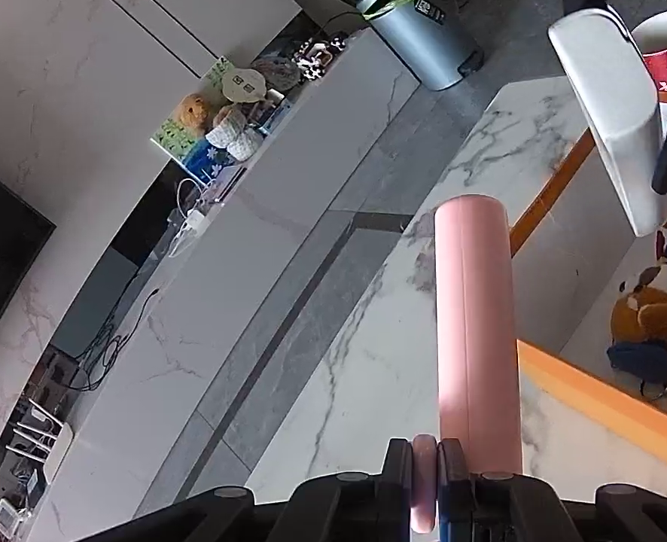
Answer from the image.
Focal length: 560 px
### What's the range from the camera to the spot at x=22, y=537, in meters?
1.485 meters

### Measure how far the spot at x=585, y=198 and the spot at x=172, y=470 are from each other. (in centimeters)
156.6 centimeters

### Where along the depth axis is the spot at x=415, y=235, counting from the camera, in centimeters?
62.9 centimeters

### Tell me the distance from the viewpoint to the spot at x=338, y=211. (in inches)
71.3 inches

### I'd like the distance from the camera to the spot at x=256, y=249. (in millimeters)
1772 millimeters

